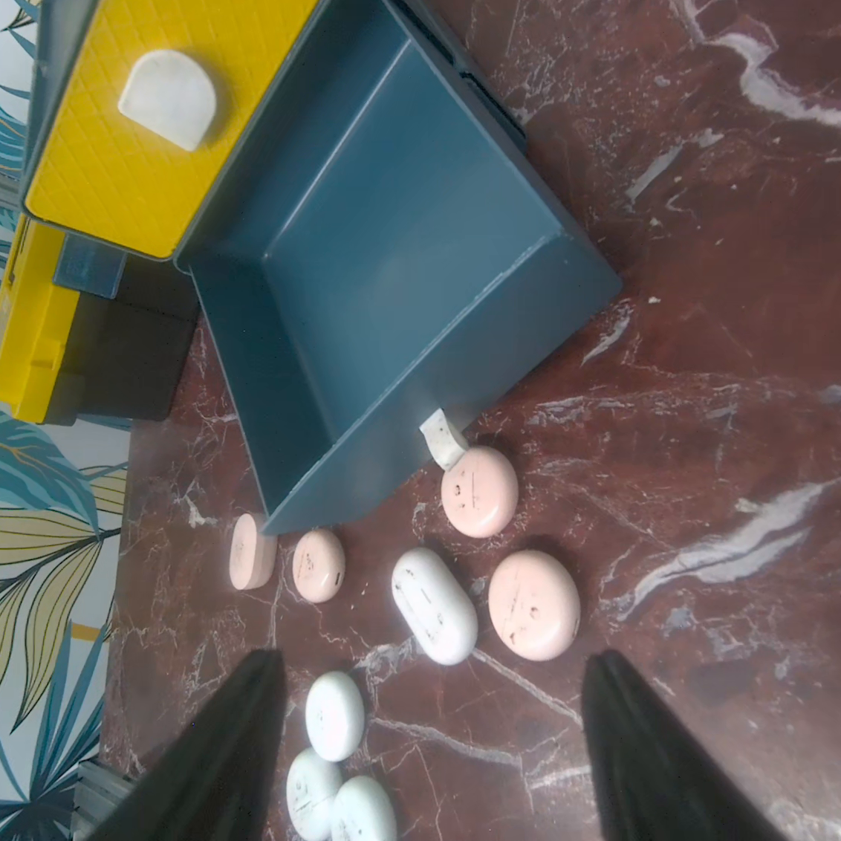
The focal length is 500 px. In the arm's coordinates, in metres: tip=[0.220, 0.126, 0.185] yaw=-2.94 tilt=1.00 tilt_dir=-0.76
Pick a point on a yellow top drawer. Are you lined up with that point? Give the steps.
Yellow top drawer: pixel (211, 3)
Where the gripper would land if lowered straight down: (698, 606)
Error right in the image ≈ -0.107 m
Error up in the image ≈ 0.228 m
Image right, in the arm's axes = (cos(yaw), sin(yaw)) = (cos(-2.94), sin(-2.94)) = (-0.980, -0.200)
Image up, in the arm's axes = (-sin(yaw), cos(yaw)) = (0.200, -0.980)
Move = error right × image right + error up × image up = -0.107 × (-0.980, -0.200) + 0.228 × (0.200, -0.980) = (0.150, -0.202) m
New position = tip + move = (0.220, 0.126) + (0.150, -0.202) = (0.370, -0.076) m
Length of the move = √(0.150² + (-0.202)²) = 0.252 m
Lined up (within 0.02 m)? 0.252 ≥ 0.02, so no
